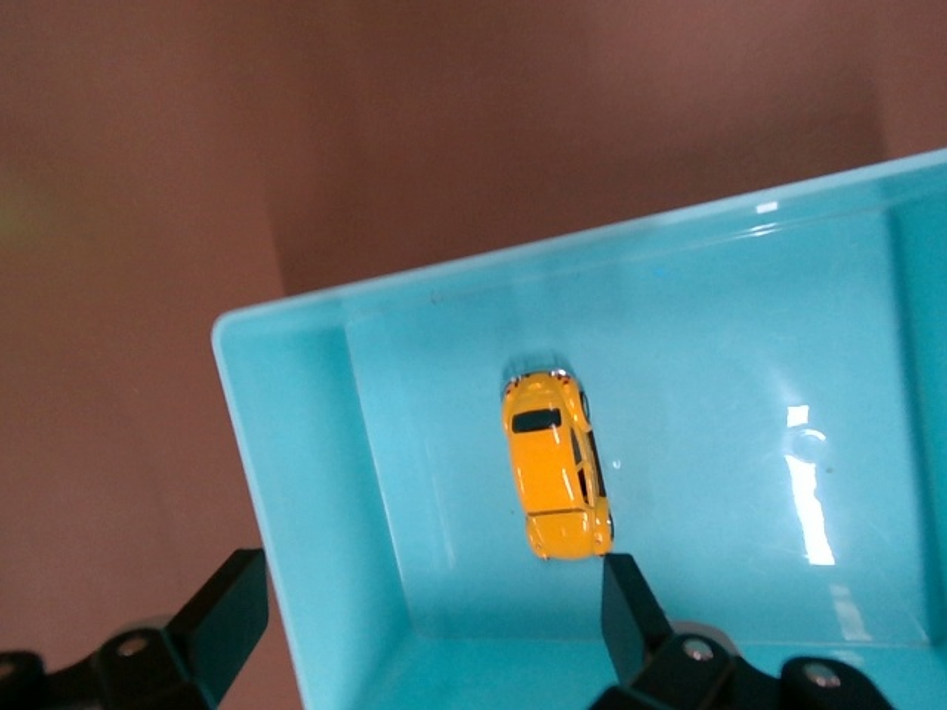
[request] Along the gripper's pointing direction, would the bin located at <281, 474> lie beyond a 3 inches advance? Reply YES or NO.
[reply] YES
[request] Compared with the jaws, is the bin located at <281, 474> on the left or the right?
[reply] left
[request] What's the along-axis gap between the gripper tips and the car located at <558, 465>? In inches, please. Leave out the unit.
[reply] 5
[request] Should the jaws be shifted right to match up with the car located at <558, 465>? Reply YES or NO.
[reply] YES
